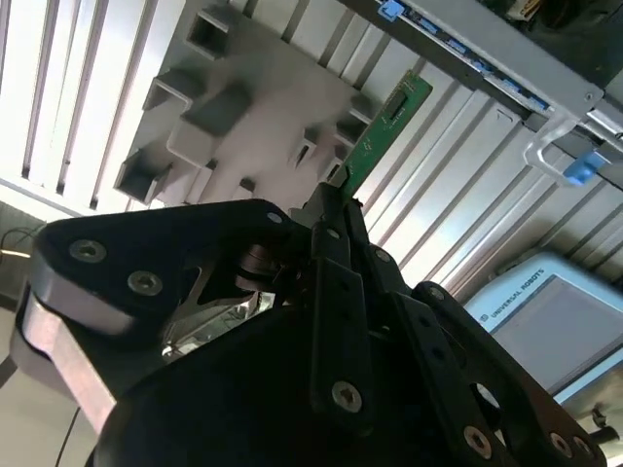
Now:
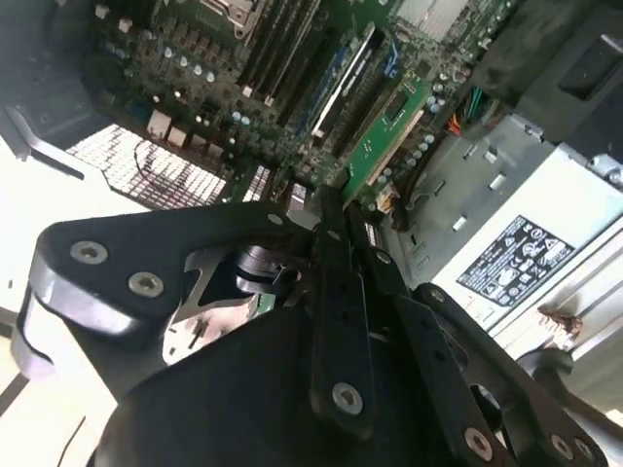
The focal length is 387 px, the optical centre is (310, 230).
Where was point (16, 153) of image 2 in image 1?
out of view
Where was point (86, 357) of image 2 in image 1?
on the gripper
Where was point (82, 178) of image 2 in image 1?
out of view
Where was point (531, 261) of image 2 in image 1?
out of view
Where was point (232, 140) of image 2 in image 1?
out of view
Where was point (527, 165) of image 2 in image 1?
out of view
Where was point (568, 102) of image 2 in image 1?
out of view
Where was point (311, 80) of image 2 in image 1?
out of view
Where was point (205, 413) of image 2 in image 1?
on the gripper
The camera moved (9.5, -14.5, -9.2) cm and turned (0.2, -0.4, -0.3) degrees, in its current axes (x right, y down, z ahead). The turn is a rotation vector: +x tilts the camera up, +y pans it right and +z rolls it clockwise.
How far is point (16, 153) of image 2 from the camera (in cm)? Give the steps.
Same point in image 1: out of view, so can't triangulate
Depth ≈ 24.7 cm
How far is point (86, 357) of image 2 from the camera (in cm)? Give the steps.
Same point in image 1: it moves with the camera, so can't triangulate
Depth ≈ 6.8 cm
